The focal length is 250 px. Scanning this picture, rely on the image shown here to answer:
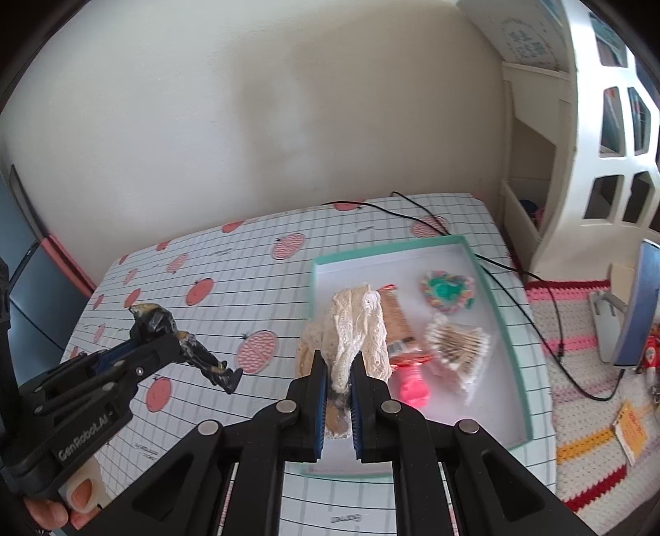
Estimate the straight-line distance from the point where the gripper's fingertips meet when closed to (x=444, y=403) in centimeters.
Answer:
17.4

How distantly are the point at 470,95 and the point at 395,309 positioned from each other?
0.452 meters

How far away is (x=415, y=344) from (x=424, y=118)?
446mm

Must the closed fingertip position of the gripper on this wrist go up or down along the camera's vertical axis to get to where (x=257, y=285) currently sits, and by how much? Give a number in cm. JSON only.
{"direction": "up", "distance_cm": 4.2}

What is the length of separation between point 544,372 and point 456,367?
129mm

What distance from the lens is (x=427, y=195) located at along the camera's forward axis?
0.464 m

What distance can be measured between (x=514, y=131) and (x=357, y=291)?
0.537 meters

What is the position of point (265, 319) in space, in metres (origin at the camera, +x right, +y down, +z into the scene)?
(-0.102, 0.047, 0.369)

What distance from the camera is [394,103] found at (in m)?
0.390

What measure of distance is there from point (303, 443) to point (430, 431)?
38 millimetres

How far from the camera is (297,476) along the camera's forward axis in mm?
217

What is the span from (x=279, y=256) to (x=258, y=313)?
0.125 metres

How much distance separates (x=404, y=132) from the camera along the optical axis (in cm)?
43.8

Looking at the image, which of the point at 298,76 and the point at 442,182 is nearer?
the point at 298,76

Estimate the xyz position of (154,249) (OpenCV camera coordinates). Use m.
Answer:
(-0.575, -0.125, 0.655)

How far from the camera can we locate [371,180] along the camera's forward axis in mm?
540

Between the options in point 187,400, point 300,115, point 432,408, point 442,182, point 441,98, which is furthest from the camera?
point 442,182

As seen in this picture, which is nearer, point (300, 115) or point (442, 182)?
point (300, 115)

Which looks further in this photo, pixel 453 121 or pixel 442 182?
pixel 442 182

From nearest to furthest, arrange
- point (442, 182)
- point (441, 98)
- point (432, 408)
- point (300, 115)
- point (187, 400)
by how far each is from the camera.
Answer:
1. point (432, 408)
2. point (187, 400)
3. point (441, 98)
4. point (300, 115)
5. point (442, 182)

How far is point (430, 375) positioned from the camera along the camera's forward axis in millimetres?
251

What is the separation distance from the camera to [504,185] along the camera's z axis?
0.432m

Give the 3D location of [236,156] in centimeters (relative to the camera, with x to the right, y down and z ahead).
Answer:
(-23.5, -31.9, 51.9)

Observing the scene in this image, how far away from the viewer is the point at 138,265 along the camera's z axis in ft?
2.062

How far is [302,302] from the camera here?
37.2 centimetres

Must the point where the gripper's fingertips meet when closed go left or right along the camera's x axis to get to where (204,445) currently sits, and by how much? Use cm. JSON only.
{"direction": "left", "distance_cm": 3.8}

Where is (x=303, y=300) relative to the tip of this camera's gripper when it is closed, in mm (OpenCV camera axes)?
(-46, -19, 244)
